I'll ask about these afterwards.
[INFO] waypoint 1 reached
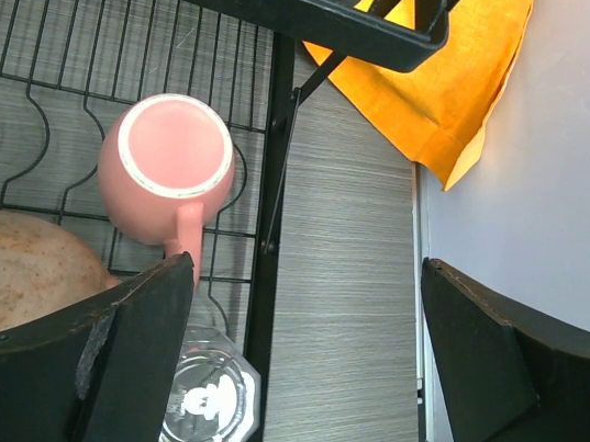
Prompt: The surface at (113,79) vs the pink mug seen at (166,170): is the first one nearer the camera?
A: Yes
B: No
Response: B

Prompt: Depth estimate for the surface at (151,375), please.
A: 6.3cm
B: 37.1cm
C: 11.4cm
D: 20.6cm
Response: C

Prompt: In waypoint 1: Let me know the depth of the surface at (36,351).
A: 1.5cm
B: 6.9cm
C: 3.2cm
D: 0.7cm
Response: B

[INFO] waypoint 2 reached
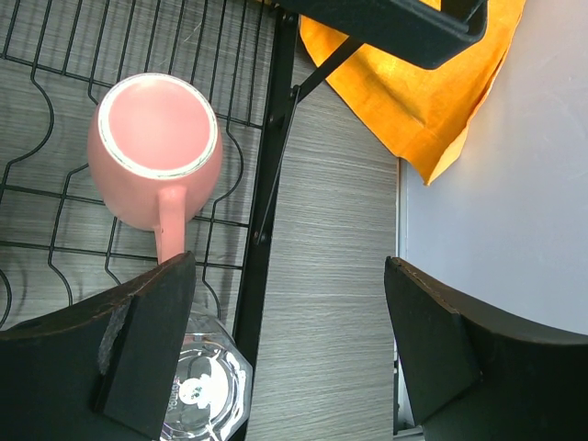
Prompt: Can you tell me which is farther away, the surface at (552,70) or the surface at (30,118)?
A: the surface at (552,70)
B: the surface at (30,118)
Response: A

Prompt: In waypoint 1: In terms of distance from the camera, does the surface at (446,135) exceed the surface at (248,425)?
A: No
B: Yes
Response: B

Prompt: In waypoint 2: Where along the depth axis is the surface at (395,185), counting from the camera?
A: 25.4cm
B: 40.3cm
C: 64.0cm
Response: B

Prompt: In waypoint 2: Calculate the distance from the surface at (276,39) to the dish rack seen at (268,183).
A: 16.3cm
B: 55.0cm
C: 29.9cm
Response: A

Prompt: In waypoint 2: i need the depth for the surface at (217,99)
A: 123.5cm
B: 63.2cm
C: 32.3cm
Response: C

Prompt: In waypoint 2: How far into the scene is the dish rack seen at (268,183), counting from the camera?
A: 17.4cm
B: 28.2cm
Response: B

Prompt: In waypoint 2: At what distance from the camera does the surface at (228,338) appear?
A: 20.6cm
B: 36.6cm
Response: A

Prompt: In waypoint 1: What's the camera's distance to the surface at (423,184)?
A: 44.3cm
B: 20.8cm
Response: A

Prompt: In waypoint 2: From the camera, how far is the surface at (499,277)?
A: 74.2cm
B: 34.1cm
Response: B

